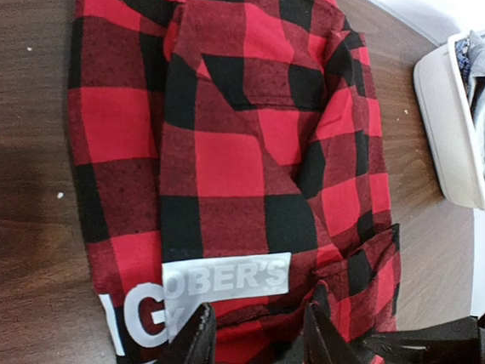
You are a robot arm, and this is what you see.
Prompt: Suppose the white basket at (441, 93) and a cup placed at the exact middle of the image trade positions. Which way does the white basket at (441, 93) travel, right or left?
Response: left

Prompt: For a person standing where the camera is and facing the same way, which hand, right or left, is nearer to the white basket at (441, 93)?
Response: right

